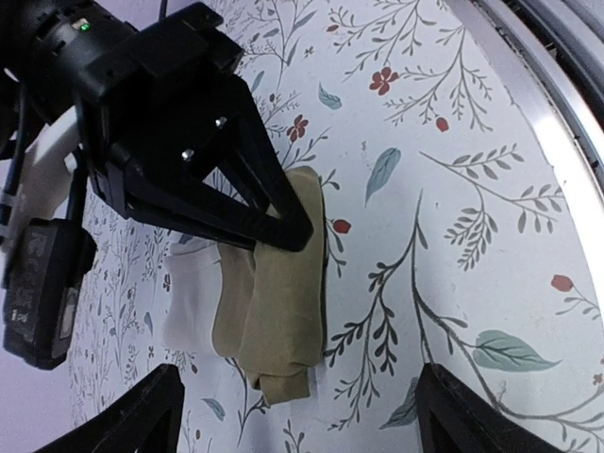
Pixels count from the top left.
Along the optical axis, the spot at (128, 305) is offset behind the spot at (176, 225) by 17.0 cm.
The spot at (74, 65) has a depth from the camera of 9.6 cm.
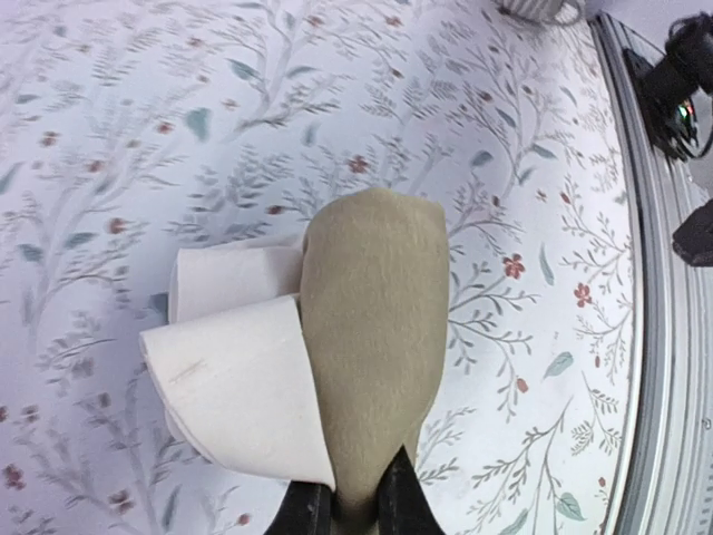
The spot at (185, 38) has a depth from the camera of 26.3 cm.
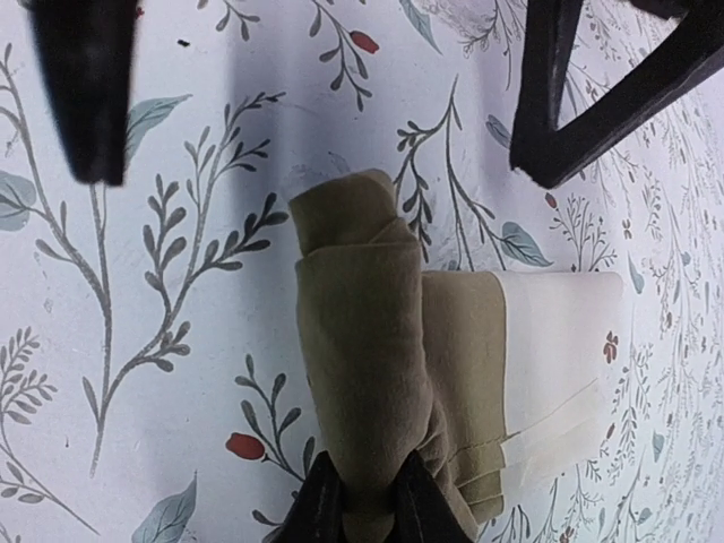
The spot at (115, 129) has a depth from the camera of 8.3 cm.
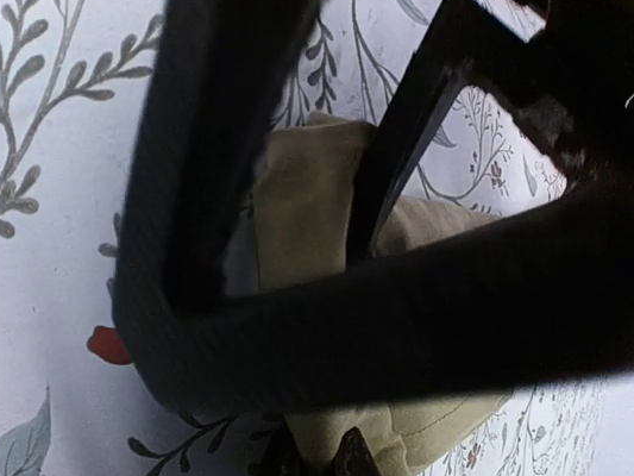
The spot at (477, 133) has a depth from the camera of 16.0 cm.
